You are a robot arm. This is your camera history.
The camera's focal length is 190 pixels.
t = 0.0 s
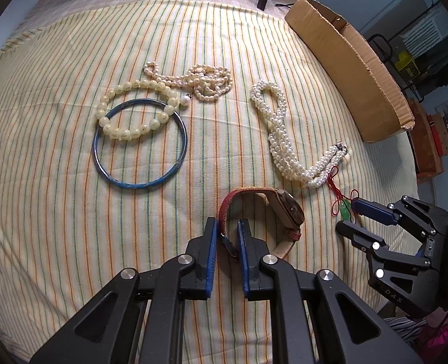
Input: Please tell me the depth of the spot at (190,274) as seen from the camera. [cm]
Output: 7.1
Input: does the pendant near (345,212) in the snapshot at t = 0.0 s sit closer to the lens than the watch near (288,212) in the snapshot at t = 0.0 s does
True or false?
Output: false
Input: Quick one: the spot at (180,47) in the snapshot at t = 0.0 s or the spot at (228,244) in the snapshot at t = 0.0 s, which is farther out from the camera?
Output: spot at (180,47) in the snapshot at t = 0.0 s
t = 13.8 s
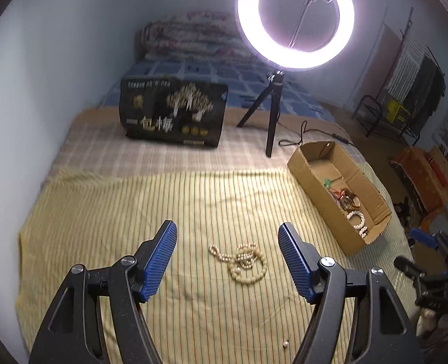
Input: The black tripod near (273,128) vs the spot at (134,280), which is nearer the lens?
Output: spot at (134,280)
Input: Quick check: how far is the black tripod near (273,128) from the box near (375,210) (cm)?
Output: 33.7
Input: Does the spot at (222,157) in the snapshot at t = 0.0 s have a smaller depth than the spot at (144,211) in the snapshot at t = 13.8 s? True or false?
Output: true
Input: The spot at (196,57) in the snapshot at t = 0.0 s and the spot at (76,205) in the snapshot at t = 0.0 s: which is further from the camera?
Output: spot at (196,57) in the snapshot at t = 0.0 s
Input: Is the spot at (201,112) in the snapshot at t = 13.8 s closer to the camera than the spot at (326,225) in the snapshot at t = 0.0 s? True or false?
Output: false
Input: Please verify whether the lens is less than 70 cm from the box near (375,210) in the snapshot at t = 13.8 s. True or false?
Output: true
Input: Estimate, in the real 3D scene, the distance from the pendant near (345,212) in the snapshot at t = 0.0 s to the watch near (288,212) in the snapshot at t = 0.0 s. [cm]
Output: 9.2
